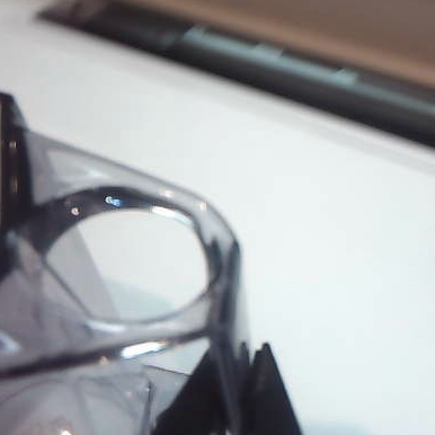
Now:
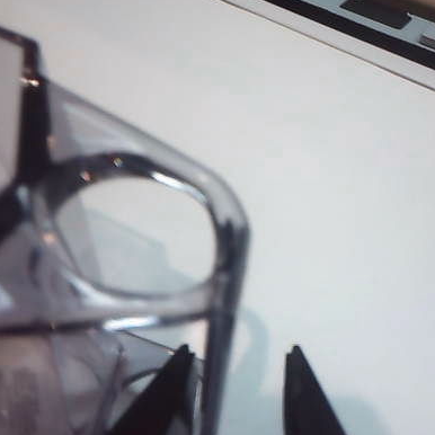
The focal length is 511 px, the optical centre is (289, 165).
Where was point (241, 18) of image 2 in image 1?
[186, 94]
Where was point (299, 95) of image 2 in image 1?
[243, 164]
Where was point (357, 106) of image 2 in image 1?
[295, 169]
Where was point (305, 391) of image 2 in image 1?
on the gripper
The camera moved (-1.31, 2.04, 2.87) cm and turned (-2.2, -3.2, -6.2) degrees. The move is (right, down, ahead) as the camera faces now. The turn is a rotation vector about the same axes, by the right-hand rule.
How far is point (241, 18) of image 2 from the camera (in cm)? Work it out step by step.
Match in image 1: (186, 94)
Lens distortion: small
With the camera's turn undone = (186, 94) rotated by (2.2, 3.2, 6.2) degrees = (224, 65)
Parallax in y = 65 − 18 = 47 px
Pixels from centre = 65 − 165 = -100 px
Depth = (focal length × move down − pixels from centre × move ahead) / parallax = (511 × 2.04 − (-100) × 2.87) / 47 = (1042.44 − (-287)) / 47 = 1329.44 / 47 = 28.3 cm
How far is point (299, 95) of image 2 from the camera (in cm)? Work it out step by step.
Match in image 1: (243, 164)
Lens distortion: small
With the camera's turn undone = (243, 164) rotated by (2.2, 3.2, 6.2) degrees = (273, 141)
Parallax in y = 141 − 95 = 46 px
Pixels from centre = 141 − 165 = -24 px
Depth = (focal length × move down − pixels from centre × move ahead) / parallax = (511 × 2.04 − (-24) × 2.87) / 46 = (1042.44 − (-68.88)) / 46 = 1111.32 / 46 = 24.2 cm
